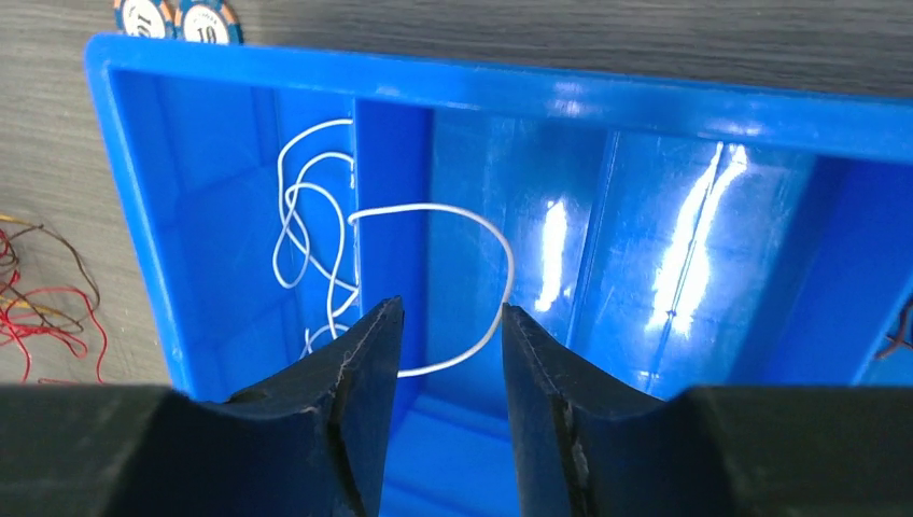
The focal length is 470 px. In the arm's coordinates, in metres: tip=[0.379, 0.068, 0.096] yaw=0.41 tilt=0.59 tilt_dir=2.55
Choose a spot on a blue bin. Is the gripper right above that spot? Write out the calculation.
Blue bin: at (696, 204)
Spot straight below the gripper: (511, 234)
Gap right in the image ≈ 0.075 m
Gap up in the image ≈ 0.023 m
Image right, in the arm's axes = (cos(yaw), sin(yaw)) = (cos(0.41), sin(0.41)) = (0.917, 0.399)
Image up, in the arm's axes = (-sin(yaw), cos(yaw)) = (-0.399, 0.917)
Move = gap right × image right + gap up × image up = 0.075 × (0.917, 0.399) + 0.023 × (-0.399, 0.917) = (0.060, 0.051) m
New position = tip + move = (0.379, 0.068) + (0.060, 0.051) = (0.439, 0.119) m
Distance to move = √(0.060² + 0.051²) = 0.079 m
Lined up (within 0.02 m)? 0.079 ≥ 0.02, so no
